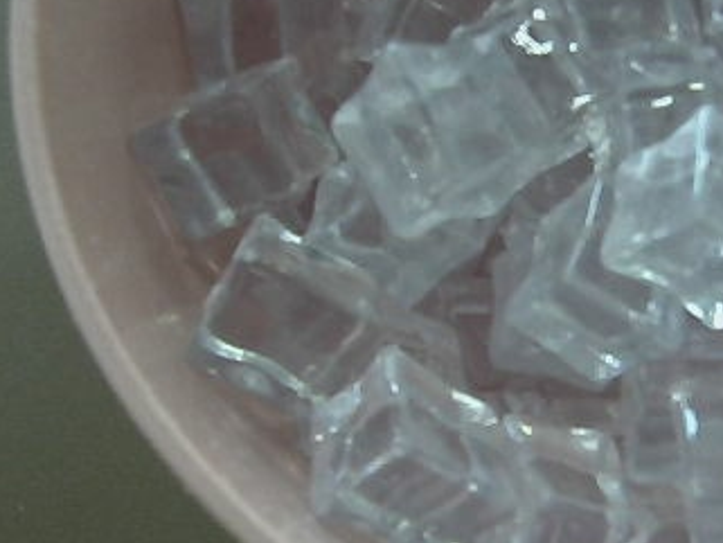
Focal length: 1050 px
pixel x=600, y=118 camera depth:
0.181 m.
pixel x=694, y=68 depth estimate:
0.180 m.
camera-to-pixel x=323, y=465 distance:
0.161 m.
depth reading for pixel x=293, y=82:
0.190 m.
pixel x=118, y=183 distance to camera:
0.175 m.
